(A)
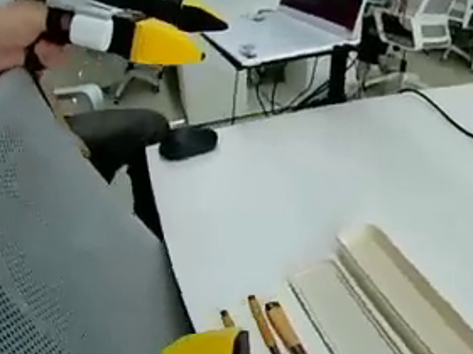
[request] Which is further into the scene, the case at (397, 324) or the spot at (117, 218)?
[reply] spot at (117, 218)
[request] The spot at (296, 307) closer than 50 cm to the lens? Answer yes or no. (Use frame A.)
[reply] Yes
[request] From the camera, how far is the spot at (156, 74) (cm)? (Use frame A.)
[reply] 318.6
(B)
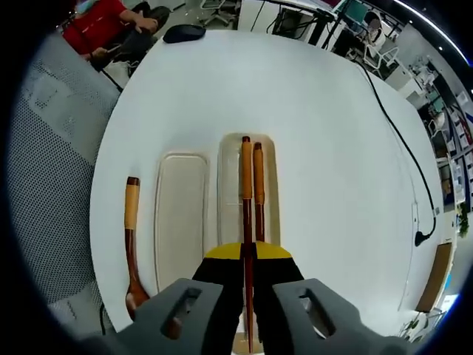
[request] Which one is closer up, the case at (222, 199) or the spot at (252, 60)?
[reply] case at (222, 199)
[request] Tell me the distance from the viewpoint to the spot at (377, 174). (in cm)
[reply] 19.0
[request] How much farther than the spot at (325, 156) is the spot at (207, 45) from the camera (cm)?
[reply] 5.0
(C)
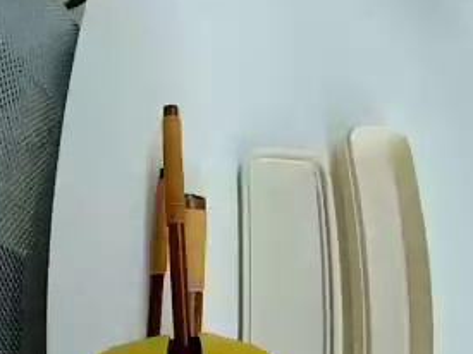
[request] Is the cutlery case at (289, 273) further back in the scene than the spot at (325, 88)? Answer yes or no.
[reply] No
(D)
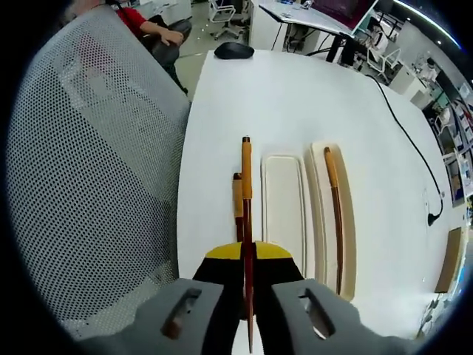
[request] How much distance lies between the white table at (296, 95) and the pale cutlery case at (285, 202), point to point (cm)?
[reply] 21.1
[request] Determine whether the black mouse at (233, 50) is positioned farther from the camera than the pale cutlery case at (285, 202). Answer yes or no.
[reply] Yes
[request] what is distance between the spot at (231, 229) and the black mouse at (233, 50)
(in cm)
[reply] 38.7
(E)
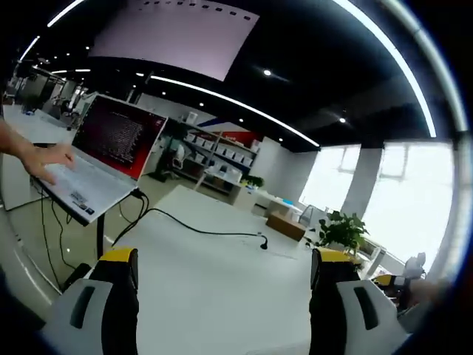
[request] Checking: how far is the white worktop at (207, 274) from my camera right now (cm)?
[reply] 37.4
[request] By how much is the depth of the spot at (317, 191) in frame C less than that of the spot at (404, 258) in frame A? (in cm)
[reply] 10.5
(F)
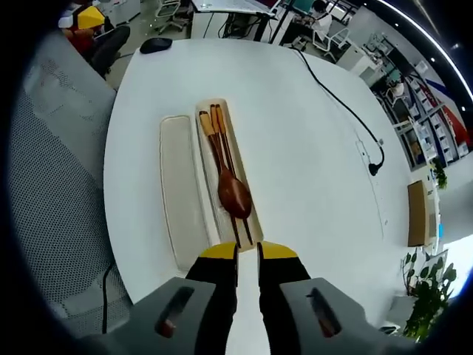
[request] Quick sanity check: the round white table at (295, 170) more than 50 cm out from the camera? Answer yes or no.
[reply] No
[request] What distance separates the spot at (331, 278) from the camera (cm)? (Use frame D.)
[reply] 15.0
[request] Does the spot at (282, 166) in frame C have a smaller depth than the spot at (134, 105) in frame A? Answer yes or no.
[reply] Yes
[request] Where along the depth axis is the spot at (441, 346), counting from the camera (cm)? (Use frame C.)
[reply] 21.1
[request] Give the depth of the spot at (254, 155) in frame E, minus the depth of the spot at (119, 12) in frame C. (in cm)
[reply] 567.3
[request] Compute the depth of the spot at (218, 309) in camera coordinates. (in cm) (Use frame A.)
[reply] 34.7
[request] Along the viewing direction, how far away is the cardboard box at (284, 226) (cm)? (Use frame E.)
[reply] 104.4
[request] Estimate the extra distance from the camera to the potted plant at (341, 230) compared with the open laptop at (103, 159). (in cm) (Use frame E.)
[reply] 44.8
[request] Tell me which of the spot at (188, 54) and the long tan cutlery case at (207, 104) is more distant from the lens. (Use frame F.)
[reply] spot at (188, 54)
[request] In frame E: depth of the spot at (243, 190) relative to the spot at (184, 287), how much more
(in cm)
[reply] 291.3
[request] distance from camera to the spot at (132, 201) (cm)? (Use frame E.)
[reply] 210.1
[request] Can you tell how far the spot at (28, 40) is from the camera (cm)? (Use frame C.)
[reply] 19.4
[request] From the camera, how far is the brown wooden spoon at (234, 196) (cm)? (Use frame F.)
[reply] 19.4
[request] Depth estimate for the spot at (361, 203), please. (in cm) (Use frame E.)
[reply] 228.6
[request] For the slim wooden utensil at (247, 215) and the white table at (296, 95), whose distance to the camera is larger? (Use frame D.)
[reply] white table
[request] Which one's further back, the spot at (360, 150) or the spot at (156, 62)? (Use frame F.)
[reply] spot at (360, 150)
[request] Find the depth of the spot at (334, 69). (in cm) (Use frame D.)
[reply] 34.1
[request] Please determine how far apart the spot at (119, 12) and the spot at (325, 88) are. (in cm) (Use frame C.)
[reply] 17.2
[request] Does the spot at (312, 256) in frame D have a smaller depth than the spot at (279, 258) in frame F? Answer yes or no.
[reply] No
